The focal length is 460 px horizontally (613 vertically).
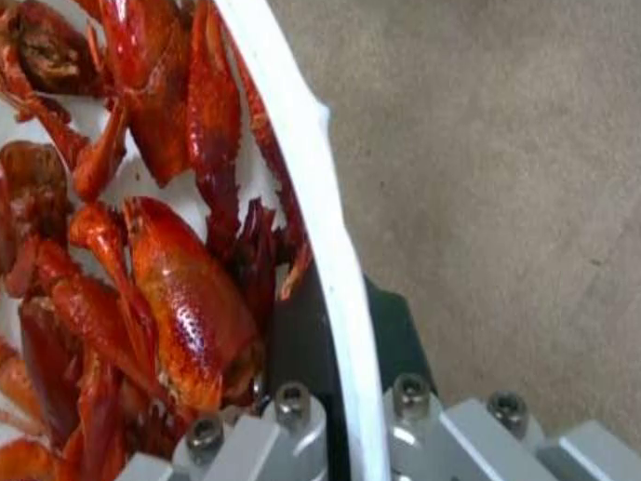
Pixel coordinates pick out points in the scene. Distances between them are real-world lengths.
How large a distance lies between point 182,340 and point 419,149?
664 mm

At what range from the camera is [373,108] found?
2.544 feet

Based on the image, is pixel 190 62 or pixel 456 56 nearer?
pixel 190 62

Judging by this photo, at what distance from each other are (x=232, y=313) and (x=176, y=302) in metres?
0.02

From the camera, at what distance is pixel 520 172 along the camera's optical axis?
702 mm

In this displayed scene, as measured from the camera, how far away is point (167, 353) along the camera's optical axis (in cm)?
13.8

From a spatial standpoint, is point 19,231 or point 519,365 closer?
point 19,231

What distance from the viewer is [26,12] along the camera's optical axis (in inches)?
6.38

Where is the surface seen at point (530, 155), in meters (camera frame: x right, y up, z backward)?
(0.309, 0.093, -0.696)

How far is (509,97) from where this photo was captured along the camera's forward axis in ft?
2.30

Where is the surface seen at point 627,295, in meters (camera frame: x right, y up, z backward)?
(0.428, -0.058, -0.664)

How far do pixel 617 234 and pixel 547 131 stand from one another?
0.468 ft

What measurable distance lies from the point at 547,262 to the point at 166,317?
2.212 ft

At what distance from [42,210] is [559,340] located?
28.03 inches

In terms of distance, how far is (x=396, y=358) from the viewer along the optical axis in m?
0.11

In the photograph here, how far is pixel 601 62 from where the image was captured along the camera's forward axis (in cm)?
65.7

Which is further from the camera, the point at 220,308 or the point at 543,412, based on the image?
the point at 543,412

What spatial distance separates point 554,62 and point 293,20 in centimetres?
41.6

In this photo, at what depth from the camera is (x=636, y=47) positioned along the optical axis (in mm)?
642

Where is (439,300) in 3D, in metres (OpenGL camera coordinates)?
(0.193, -0.073, -0.760)

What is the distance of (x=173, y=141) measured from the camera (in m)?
0.15
